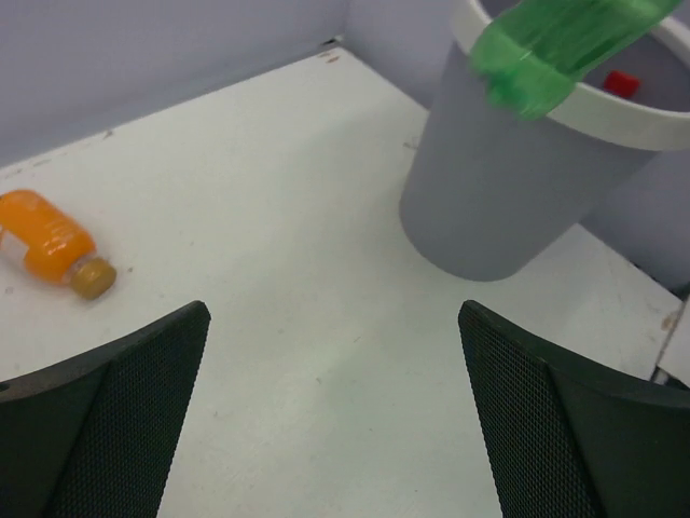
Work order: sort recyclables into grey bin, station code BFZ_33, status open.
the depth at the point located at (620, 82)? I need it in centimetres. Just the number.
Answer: 43.9
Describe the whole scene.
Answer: Two dark, textured gripper fingers reach in over a scuffed white surface with greyish walls behind it. An orange bottle lies on its side at the left, and a grey bin with a white rim stands at the upper right. A green translucent object is over the bin's rim, and something small and red is inside the bin.
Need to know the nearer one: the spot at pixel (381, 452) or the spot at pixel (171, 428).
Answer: spot at pixel (171, 428)
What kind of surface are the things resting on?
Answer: A flat, white, slightly marked surface
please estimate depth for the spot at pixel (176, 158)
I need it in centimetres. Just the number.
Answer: 54.5
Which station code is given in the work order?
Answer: The station code is BFZ_33.
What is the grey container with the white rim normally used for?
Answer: Holding rubbish or other items
